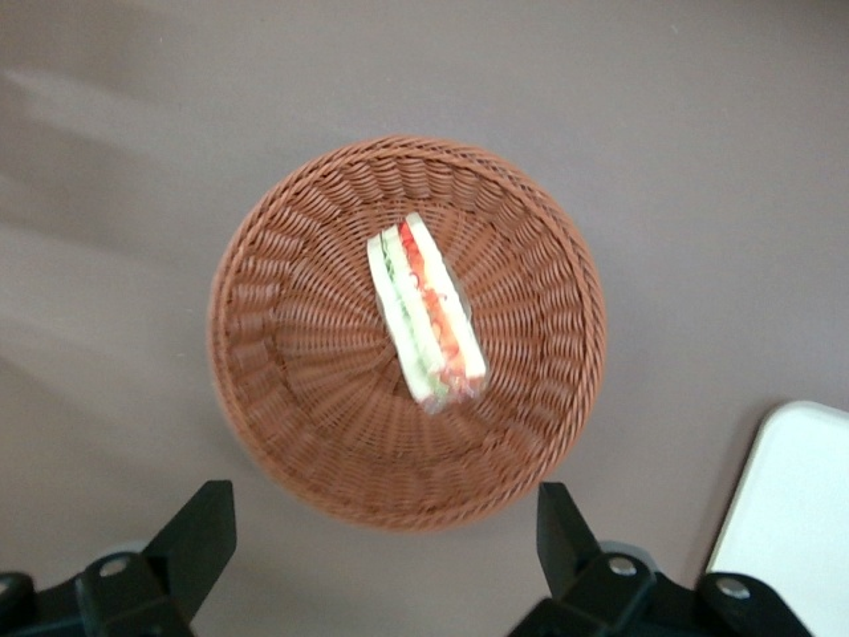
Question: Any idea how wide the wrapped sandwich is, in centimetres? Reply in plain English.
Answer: 5.0 centimetres wide.

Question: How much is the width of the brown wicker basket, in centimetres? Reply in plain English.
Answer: Around 28.9 centimetres across.

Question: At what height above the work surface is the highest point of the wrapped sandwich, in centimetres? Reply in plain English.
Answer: It reaches 13.0 centimetres.

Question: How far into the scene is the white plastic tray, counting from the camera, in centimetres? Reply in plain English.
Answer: It's 44.8 centimetres away.

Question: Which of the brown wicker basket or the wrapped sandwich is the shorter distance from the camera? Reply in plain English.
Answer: Closer: the wrapped sandwich

